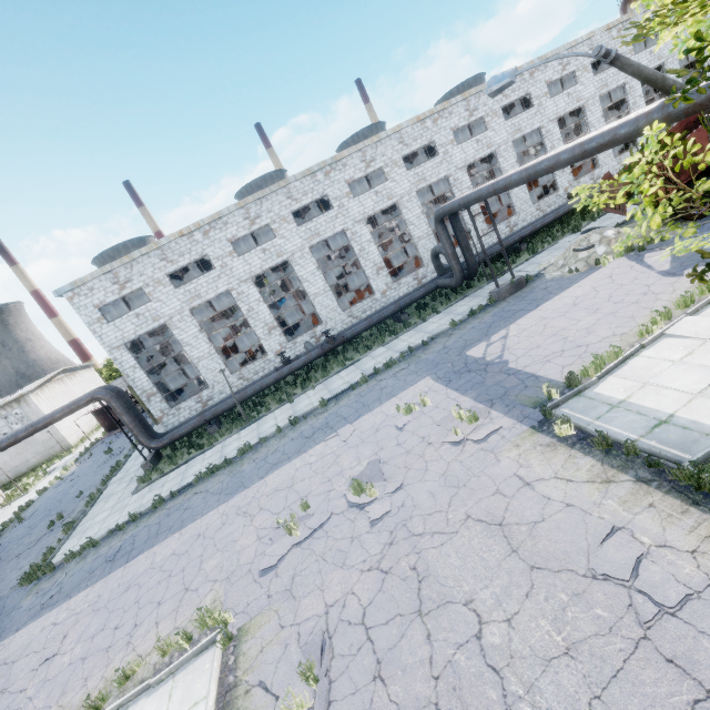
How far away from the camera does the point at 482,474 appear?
8.15 meters

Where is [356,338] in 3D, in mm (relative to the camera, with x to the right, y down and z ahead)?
(114, -1107, 24422)

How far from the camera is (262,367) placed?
25.1m

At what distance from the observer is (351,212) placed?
25047mm

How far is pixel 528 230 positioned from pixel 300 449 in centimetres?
2117

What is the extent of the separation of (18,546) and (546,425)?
26.7 meters

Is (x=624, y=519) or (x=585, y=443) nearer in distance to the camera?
(x=624, y=519)

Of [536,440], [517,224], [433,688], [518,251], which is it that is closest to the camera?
[433,688]

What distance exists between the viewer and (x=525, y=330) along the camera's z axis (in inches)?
537

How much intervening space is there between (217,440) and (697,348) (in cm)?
1933

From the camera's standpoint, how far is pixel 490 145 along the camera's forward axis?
27.0m

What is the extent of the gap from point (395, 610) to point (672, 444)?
5.93m

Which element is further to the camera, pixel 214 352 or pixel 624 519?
pixel 214 352

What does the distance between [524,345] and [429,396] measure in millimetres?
3816

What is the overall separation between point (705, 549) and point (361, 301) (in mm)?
22939

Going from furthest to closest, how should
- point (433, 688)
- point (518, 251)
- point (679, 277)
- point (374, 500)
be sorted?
point (518, 251)
point (679, 277)
point (374, 500)
point (433, 688)

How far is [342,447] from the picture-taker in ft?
40.2

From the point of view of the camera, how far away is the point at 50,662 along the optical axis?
9.41 m

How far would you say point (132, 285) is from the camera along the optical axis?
2217 cm

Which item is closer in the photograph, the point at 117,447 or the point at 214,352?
the point at 214,352

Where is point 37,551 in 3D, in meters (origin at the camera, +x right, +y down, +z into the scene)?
(-15.39, 9.53, 17.19)

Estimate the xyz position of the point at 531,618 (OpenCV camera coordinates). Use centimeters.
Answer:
(259, 386, 520)

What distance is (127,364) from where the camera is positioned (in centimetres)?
2281
